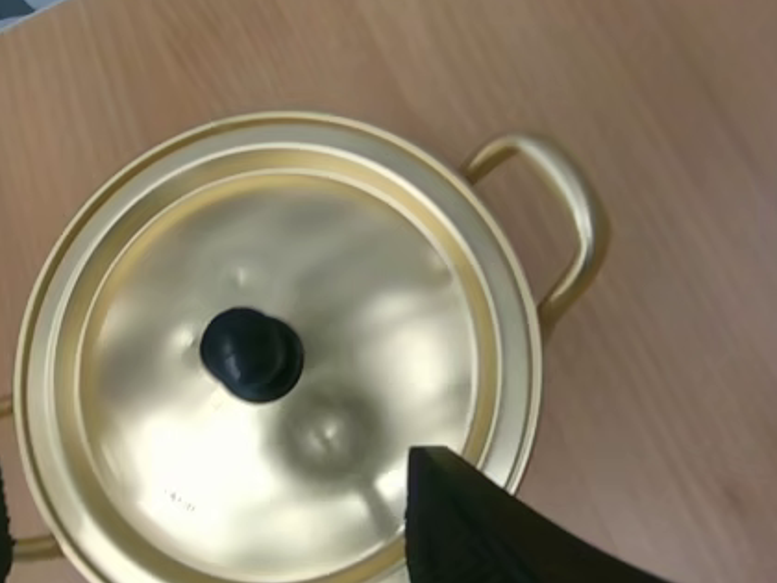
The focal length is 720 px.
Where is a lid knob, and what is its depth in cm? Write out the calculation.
Pixel: (252, 350)
Edge pixels: (215, 319), (291, 387)
Apparent size = sqrt((291 - 215)**2 + (387 - 319)**2) = 102 px
Physical size ~ 3.0 cm
Distance = focal length * physical size / apparent size = 720 * 3.0 / 102 = 21.2 cm
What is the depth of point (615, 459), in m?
0.265
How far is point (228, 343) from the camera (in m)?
0.205
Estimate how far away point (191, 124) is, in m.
0.349
